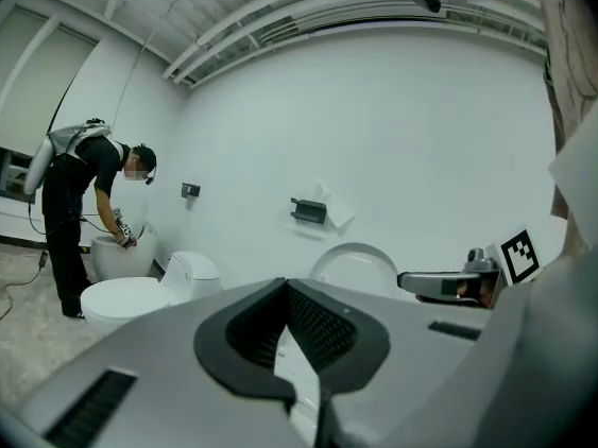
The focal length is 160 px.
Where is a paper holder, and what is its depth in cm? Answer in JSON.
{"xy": [308, 212], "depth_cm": 84.5}
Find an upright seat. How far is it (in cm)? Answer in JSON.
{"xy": [356, 260], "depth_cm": 56.2}
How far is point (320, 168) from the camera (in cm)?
89.1
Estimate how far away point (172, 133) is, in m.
2.100
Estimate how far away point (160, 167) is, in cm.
206.1
